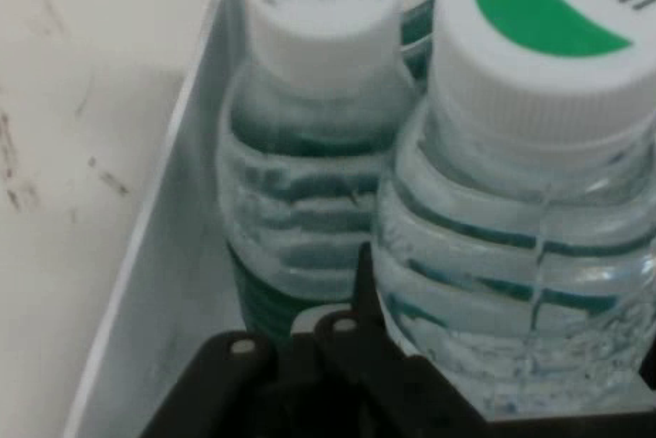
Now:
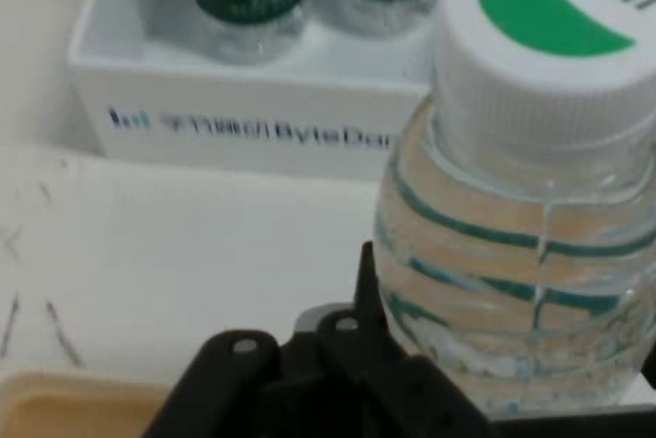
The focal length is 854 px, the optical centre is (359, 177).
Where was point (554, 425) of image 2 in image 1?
on the gripper
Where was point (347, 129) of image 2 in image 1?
out of view
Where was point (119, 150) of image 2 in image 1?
out of view
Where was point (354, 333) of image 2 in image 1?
on the gripper
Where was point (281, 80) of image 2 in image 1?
out of view
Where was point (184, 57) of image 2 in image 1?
hidden
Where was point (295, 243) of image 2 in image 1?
out of view
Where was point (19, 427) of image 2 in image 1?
out of view
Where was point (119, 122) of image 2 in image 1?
out of view
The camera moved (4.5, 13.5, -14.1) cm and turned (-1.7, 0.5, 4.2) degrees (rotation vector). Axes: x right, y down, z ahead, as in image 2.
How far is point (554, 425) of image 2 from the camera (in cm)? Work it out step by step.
Same point in image 1: it moves with the camera, so can't triangulate
Depth ≈ 11.8 cm
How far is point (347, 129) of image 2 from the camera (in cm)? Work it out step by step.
Same point in image 1: out of view, so can't triangulate
Depth ≈ 38.8 cm
